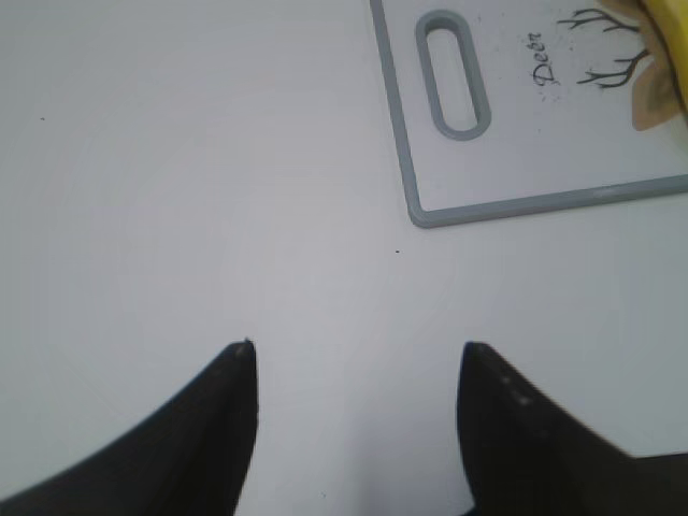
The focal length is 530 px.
How much do the fingers need to go left or right to get in line with the cutting board at column 516, row 205 in inches? Answer: right 4.2
After a 20 inches push forward along its pointing axis, is the end effector still shy of the cutting board at column 516, row 205? (yes/no) Answer: no
